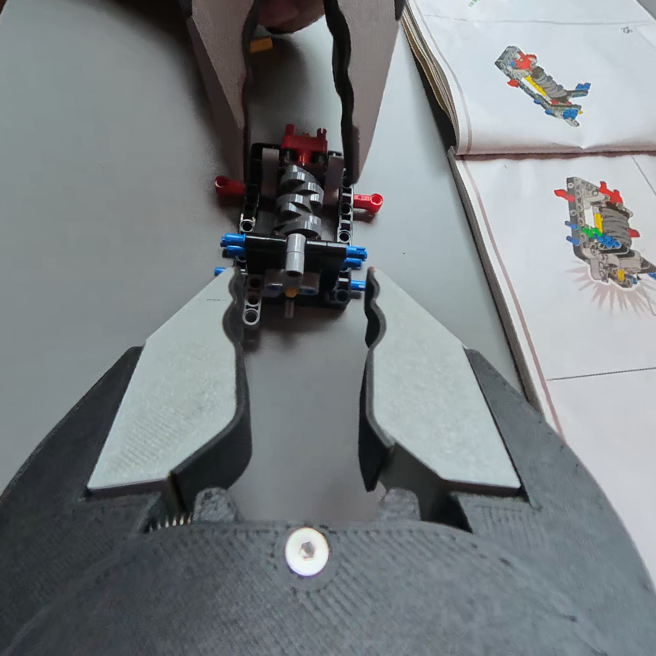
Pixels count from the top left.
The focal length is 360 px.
what is distance of the open instruction booklet @ (x=599, y=284) to the camera
Answer: Measured from the camera, the open instruction booklet @ (x=599, y=284) is 7.6 inches away.
I want to know how far the plain grey table @ (x=71, y=136) is from the camera.
Answer: The range from the camera to the plain grey table @ (x=71, y=136) is 7.1 inches.
So how far away from us is the spot at (x=553, y=2) in this picture?
Answer: The estimated depth of the spot at (x=553, y=2) from the camera is 10.8 inches.
Can you tell if the spot at (x=496, y=274) is more than 10 inches away from the camera? True or false?
Answer: False.
Depth reading at the spot at (x=4, y=343)?
Answer: The spot at (x=4, y=343) appears at a camera distance of 5.7 inches.
